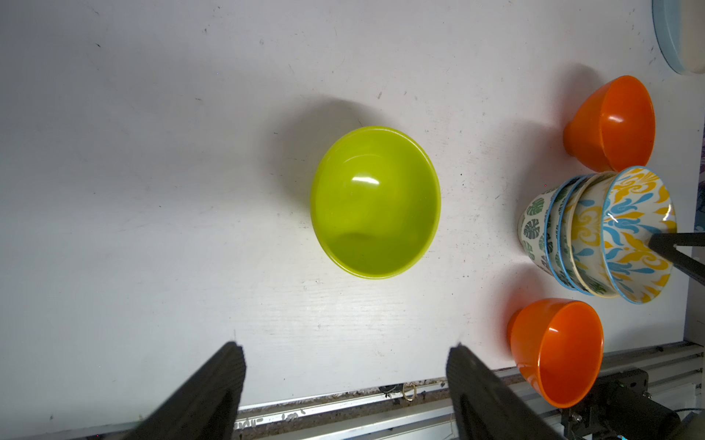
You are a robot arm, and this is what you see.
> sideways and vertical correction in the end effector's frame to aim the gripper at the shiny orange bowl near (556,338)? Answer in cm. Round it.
right by 26 centimeters; down by 18 centimeters
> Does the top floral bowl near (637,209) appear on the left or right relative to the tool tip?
right
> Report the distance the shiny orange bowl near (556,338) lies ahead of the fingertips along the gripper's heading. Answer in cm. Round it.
about 15 centimeters
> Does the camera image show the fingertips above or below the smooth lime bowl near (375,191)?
below
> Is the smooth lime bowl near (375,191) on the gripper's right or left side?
right
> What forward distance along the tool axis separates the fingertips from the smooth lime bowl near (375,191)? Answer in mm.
about 159 millimeters
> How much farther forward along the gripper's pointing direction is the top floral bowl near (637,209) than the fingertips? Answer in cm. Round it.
about 17 centimeters
